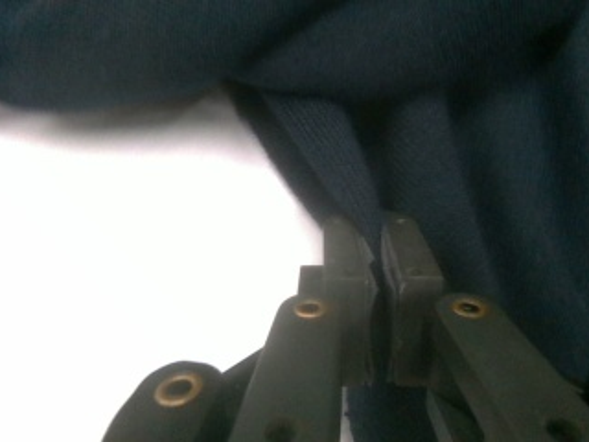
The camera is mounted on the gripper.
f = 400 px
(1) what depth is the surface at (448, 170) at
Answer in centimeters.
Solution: 11.7
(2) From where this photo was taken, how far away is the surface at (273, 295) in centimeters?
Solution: 14.9
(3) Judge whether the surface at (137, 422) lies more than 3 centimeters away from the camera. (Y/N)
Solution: Y.
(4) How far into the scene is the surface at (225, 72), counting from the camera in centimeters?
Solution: 12.8
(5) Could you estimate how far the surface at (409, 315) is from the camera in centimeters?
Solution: 7.8
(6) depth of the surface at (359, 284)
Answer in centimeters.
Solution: 7.9
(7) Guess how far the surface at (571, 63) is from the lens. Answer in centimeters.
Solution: 13.5
